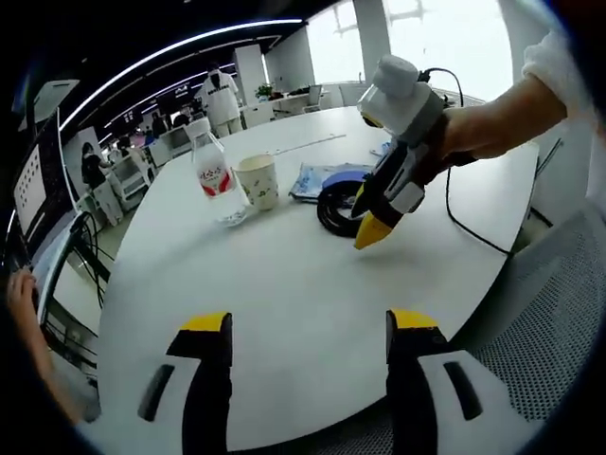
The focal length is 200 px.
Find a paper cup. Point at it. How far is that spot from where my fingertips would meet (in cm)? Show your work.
Where the fingertips would meet: pixel (305, 302), depth ≈ 12.4 cm
Paper cup: pixel (256, 171), depth ≈ 27.8 cm
Ahead = object depth - fingertip depth = 27.8 - 12.4 = 15.4 cm
Right of the fingertips ≈ -7.5 cm
Down from the fingertips ≈ -13.0 cm
Distance = √(ahead² + right² + down²) = √(15.4² + (-7.5)² + (-13.0)²) = 21.5 cm
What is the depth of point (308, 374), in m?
0.139
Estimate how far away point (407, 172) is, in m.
0.163
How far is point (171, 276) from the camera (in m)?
0.247
